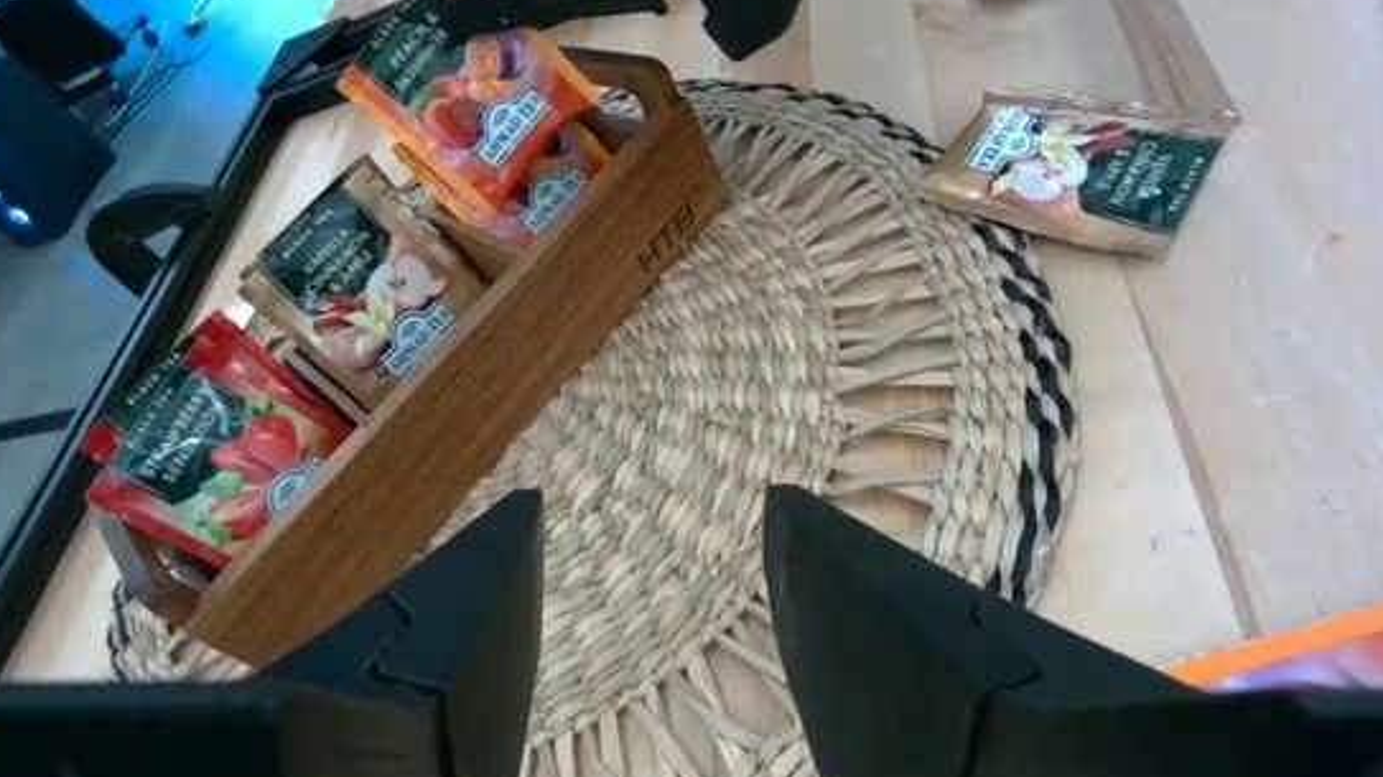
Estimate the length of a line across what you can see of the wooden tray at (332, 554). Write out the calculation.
Actual span ≈ 23.9 cm
Edges: (174, 621), (689, 106)
Span in pixels = √((689 - 174)² + (621 - 106)²) = 728 px
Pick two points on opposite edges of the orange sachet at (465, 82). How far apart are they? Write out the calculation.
Actual span ≈ 7.1 cm
Edges: (391, 15), (542, 153)
Span in pixels = √((542 - 391)² + (153 - 15)²) = 205 px
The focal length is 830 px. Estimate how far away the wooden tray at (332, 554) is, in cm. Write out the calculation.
Distance = focal length · actual span / span in pixels = 830 · 23.9 / 728 = 27.2 cm
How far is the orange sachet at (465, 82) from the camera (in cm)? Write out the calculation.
Distance = focal length · actual span / span in pixels = 830 · 7.1 / 205 = 28.7 cm
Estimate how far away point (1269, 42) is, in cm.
27.0
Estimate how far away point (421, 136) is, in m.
0.302
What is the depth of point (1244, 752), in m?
0.038
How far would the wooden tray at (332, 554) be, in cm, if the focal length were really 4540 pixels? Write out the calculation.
Distance = focal length · actual span / span in pixels = 4540 · 23.9 / 728 = 149.0 cm
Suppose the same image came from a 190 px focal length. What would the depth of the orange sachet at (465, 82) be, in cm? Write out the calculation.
Distance = focal length · actual span / span in pixels = 190 · 7.1 / 205 = 6.6 cm
